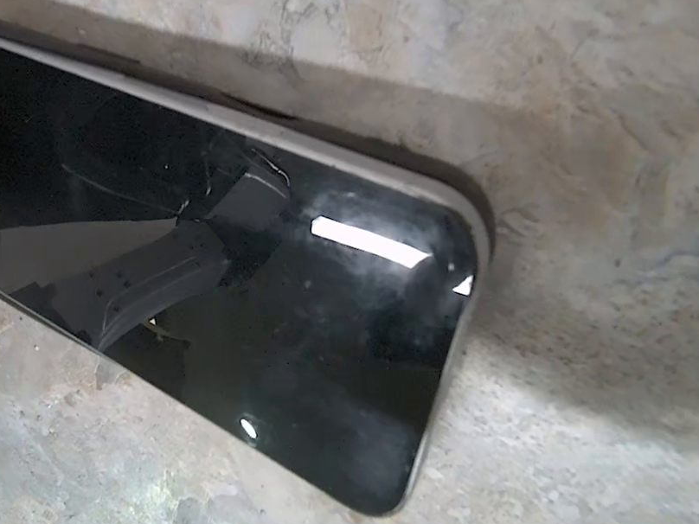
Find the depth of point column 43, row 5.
0.139 meters
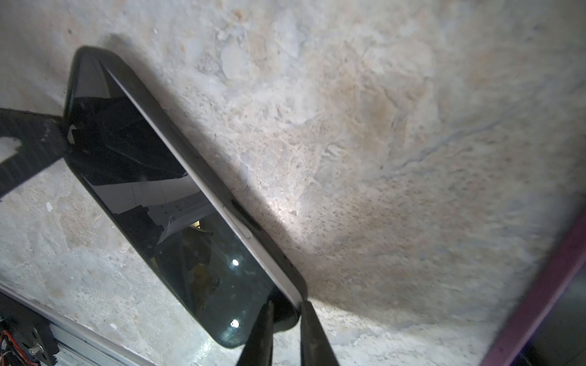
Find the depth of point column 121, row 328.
0.185 meters
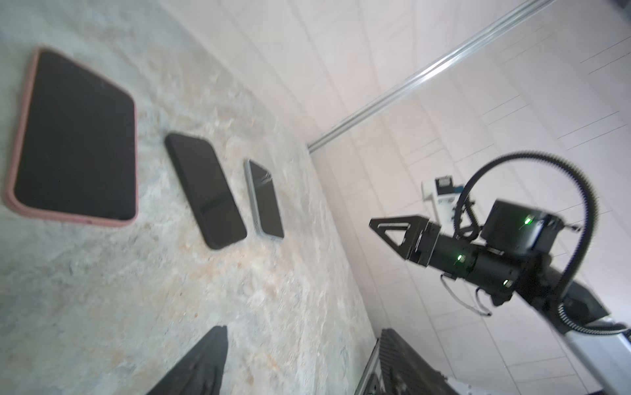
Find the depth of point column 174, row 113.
0.318 meters
